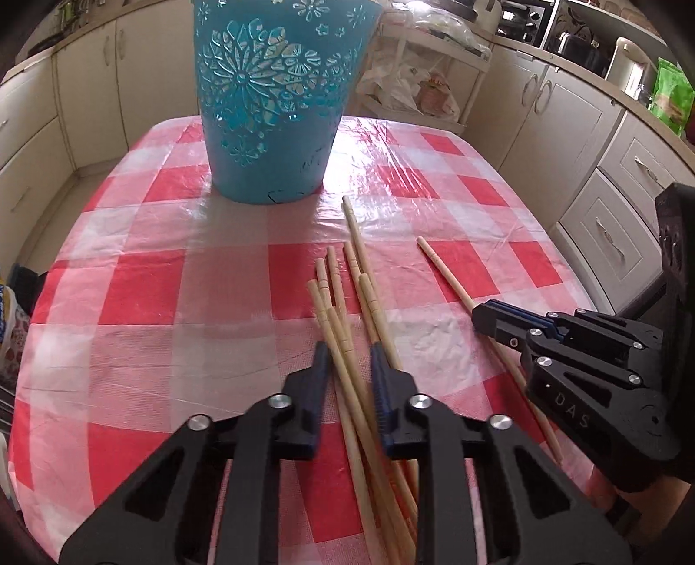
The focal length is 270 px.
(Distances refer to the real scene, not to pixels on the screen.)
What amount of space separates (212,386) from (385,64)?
915 millimetres

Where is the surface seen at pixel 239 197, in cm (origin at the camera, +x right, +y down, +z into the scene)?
(-8.0, -6.5, 18.5)

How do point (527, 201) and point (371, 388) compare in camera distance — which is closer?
point (371, 388)

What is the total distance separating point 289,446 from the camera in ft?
0.21

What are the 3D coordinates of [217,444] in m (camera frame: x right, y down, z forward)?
(-0.039, 0.049, 0.063)

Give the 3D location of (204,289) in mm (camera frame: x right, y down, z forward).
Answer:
(-81, 4, 139)

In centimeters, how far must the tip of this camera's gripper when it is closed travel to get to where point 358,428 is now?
3.9

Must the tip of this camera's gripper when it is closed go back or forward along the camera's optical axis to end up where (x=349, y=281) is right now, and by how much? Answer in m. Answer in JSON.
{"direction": "forward", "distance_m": 0.034}

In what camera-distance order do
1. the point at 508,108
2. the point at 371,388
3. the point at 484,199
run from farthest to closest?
1. the point at 508,108
2. the point at 484,199
3. the point at 371,388

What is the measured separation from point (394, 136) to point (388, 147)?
0.148 feet

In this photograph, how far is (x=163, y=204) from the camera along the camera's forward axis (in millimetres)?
173

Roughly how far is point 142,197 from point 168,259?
0.09 metres

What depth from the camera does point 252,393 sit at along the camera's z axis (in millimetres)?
112

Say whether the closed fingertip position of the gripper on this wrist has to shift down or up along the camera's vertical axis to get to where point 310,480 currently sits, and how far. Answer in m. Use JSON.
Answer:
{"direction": "down", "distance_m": 0.051}

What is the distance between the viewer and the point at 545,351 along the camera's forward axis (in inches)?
3.76

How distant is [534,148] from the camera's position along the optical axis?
642mm

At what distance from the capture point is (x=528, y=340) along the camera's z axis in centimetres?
10.7

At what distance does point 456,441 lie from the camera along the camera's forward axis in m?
0.06

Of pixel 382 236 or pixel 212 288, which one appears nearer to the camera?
pixel 212 288

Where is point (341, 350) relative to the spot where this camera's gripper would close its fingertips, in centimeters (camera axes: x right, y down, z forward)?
(-0.2, 0.0, 0.2)

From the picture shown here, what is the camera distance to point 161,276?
137 mm

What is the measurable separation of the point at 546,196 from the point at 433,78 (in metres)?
0.58

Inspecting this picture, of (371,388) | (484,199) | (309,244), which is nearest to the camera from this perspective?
(371,388)

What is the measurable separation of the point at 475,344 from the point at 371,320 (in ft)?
0.23

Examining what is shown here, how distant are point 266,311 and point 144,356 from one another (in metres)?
0.07

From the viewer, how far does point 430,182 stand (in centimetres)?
26.2

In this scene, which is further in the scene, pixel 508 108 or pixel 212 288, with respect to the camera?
pixel 508 108
